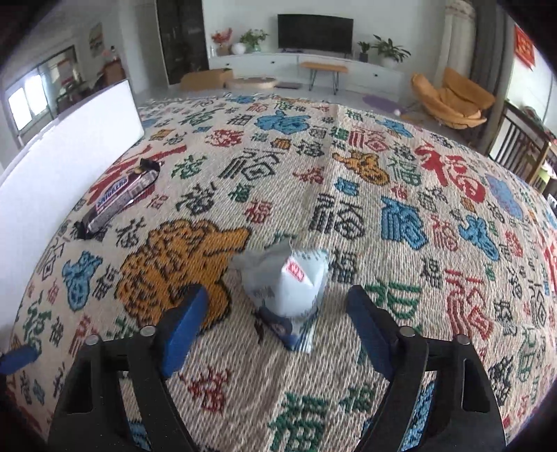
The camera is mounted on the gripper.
Of the point at <161, 241> and the point at <133, 317>, the one nearer the lens is the point at <133, 317>.
The depth of the point at <206, 185> is 181 millimeters.
Depth comparison of the point at <226, 175> and the point at <209, 64>: the farther is the point at <209, 64>.
The point at <213, 117> and the point at <387, 287> differ in depth, and the closer of them is the point at <387, 287>.
The distance from the point at <226, 175> to the point at <161, 241> is 84 millimeters.
